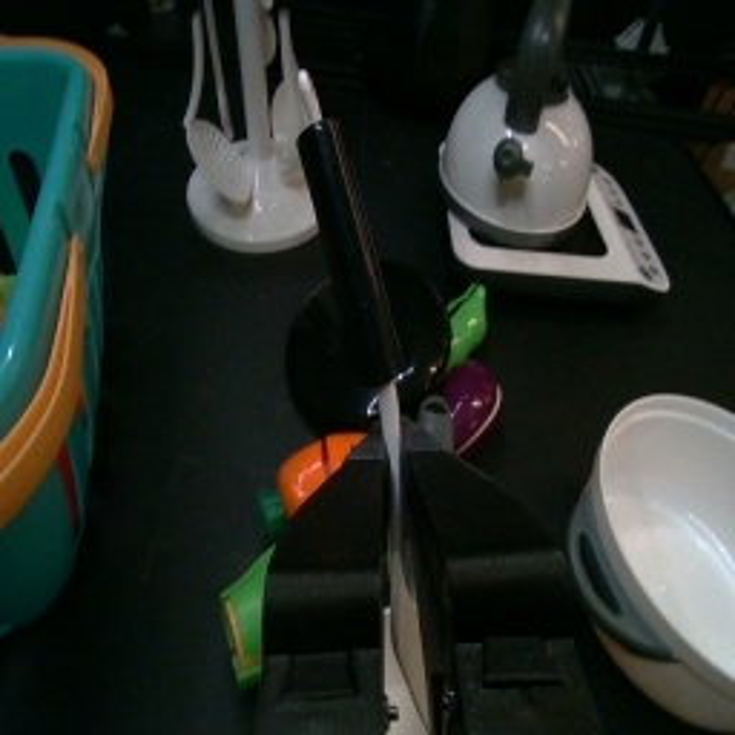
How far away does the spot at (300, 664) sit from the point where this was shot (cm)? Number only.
7.0
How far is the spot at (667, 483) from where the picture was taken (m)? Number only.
0.241
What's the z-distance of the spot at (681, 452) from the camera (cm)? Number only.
24.0
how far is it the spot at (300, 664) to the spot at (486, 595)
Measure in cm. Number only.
3.0
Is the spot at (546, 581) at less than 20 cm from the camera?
Yes.
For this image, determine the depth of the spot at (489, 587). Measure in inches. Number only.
2.8
